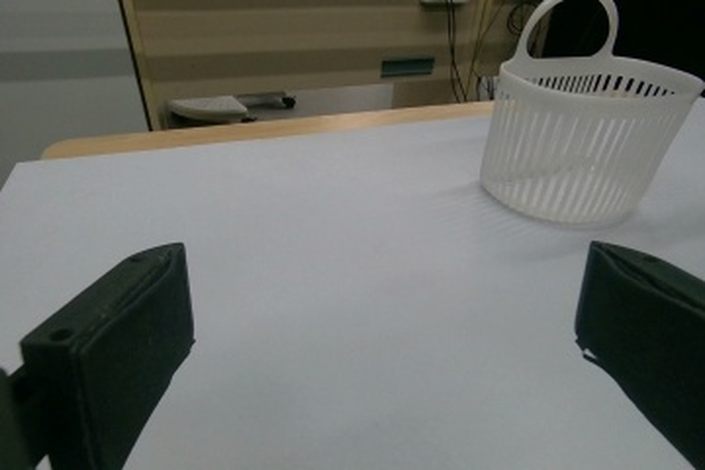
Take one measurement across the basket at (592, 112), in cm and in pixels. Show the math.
Physical size ≈ 12.4 cm
Edges: (499, 69), (660, 159)
Size in pixels = sqrt((660 - 499)^2 + (159 - 69)^2) = 184 px
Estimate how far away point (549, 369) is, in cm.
20.4
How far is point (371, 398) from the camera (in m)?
0.188
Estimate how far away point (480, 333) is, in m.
0.221
